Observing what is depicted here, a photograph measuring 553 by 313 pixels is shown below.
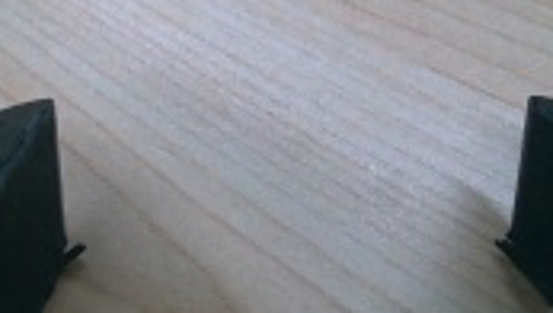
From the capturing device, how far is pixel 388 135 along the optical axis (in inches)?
4.64

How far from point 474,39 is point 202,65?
49mm

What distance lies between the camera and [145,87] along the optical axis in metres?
0.119

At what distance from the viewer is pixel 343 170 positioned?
0.115 metres

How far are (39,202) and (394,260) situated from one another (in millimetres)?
54

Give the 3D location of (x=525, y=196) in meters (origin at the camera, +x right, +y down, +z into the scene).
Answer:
(0.033, 0.005, 0.096)

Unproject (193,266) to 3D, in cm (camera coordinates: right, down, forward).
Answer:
(-1.3, 1.7, 10.8)

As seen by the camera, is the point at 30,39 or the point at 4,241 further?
the point at 30,39

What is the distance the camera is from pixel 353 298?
0.350ft

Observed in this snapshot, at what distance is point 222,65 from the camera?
0.122 metres

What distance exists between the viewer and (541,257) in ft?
0.338

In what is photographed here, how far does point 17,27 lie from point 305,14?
5.3cm

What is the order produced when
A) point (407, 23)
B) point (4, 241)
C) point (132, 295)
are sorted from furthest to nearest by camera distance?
point (407, 23) → point (132, 295) → point (4, 241)

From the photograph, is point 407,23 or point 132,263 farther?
point 407,23

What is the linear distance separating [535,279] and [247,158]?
4.7 cm

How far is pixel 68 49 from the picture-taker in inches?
4.77

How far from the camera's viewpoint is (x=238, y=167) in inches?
4.47

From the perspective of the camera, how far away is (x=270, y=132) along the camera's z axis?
0.383 ft

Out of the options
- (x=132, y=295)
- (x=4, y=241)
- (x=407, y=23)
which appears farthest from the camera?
(x=407, y=23)

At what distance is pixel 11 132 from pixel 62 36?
46 mm

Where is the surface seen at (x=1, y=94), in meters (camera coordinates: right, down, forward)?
(-0.048, -0.011, 0.118)
